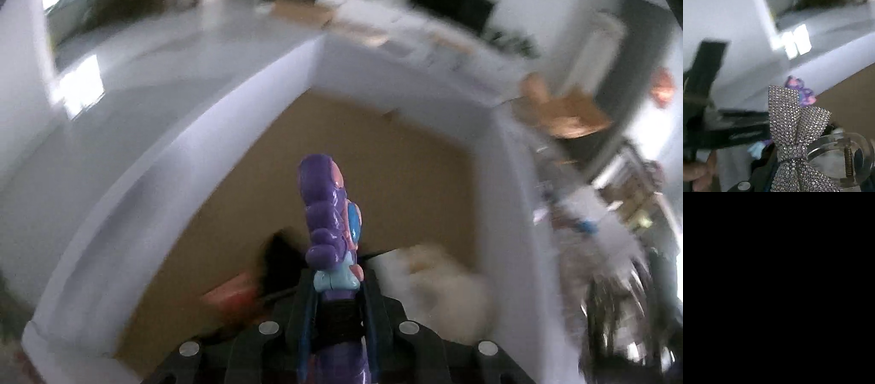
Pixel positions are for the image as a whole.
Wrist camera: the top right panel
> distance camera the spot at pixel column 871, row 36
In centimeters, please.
About 43.1 centimeters
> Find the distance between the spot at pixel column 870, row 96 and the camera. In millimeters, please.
About 375 millimeters
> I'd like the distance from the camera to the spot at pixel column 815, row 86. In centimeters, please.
About 44.5 centimeters
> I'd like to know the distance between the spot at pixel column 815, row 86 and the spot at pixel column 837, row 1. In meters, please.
About 3.450 meters
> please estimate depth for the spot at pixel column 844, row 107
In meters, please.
About 0.386 meters
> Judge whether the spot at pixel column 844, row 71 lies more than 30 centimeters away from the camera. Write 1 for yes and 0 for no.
1
